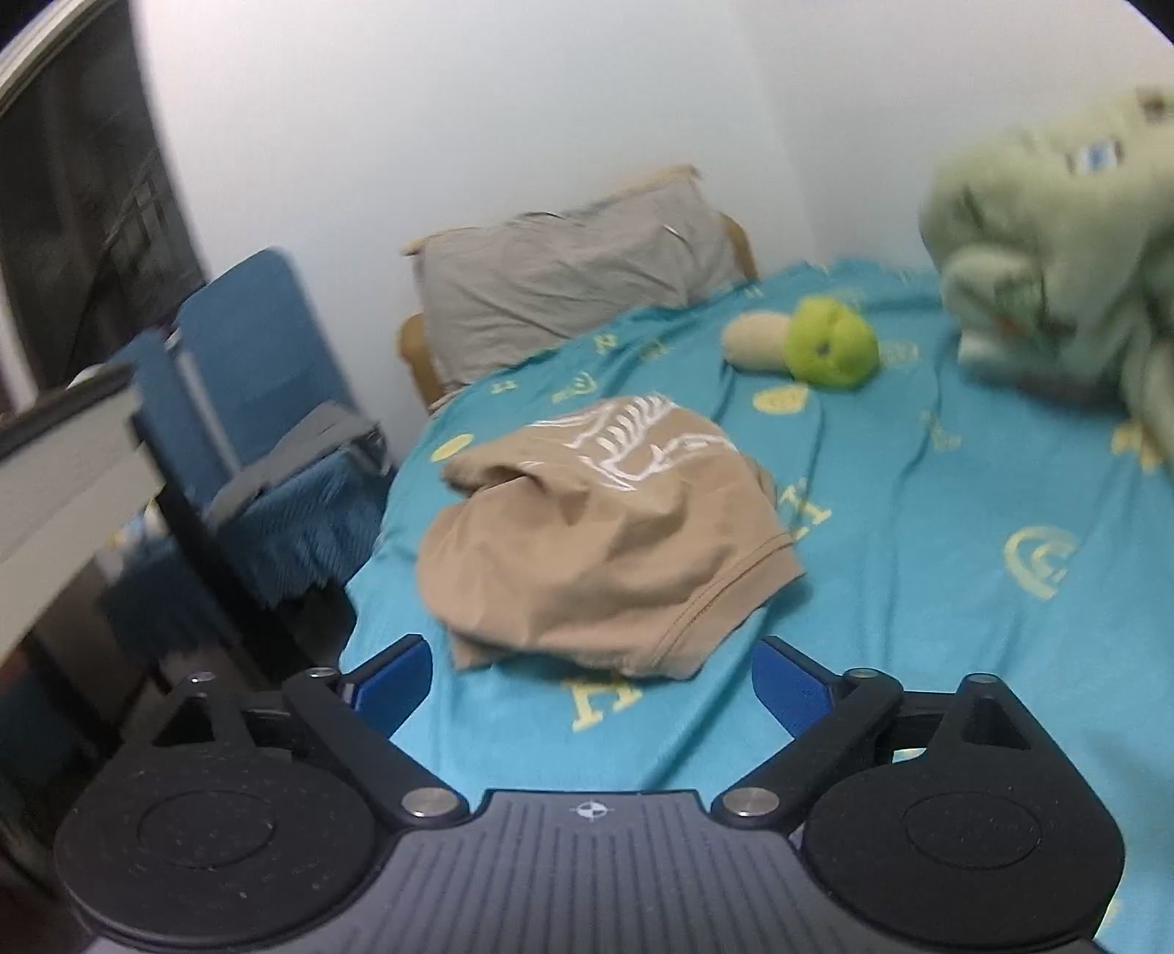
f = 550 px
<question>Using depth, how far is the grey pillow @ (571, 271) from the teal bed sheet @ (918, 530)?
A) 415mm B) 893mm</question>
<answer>B)</answer>
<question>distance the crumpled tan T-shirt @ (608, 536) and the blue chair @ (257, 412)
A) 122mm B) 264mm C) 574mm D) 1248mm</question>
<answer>D)</answer>
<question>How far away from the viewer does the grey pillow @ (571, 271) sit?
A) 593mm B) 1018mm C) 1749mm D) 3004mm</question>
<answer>B)</answer>
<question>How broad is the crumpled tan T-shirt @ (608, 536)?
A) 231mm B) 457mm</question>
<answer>A)</answer>
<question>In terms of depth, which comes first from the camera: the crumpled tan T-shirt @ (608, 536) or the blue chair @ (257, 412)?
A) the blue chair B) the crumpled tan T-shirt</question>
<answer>B)</answer>
